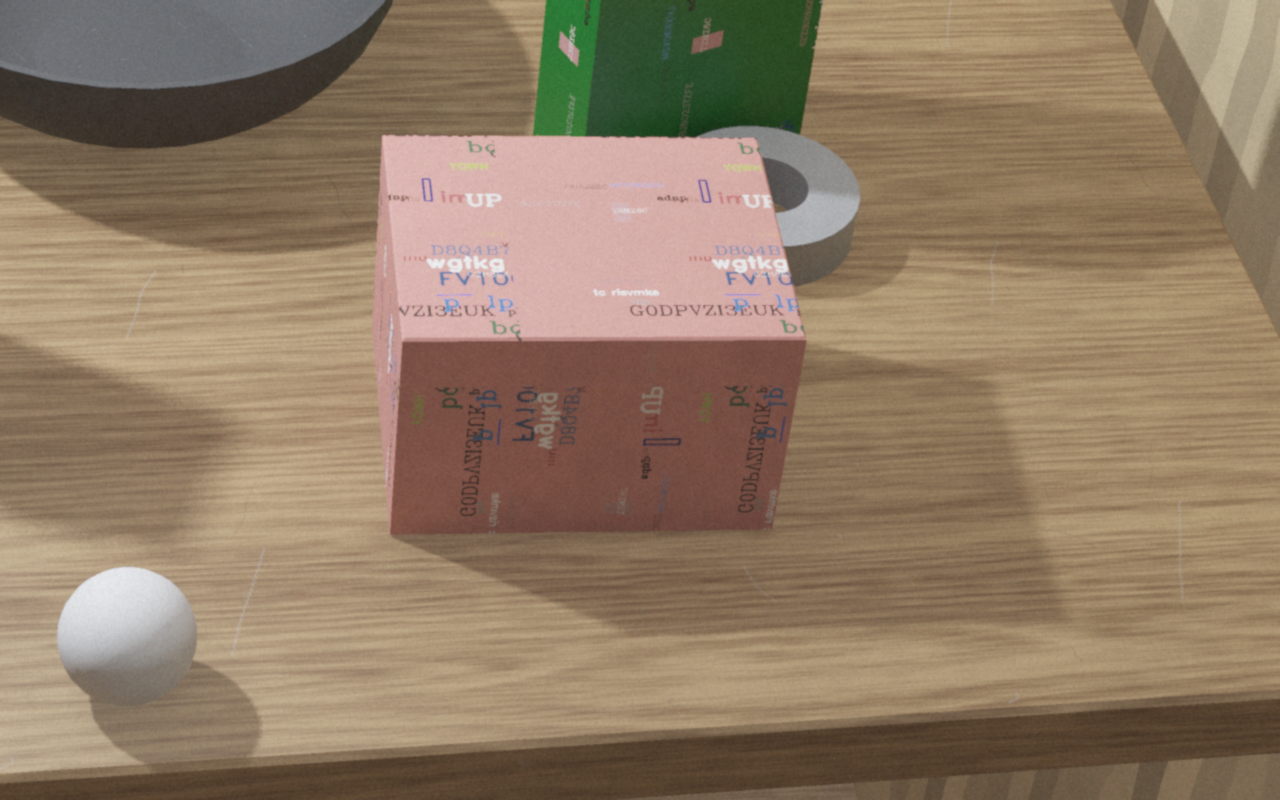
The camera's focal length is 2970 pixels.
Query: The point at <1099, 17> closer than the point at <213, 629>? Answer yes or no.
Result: No
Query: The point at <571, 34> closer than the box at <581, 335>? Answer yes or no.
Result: No
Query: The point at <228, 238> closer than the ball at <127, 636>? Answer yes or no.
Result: No
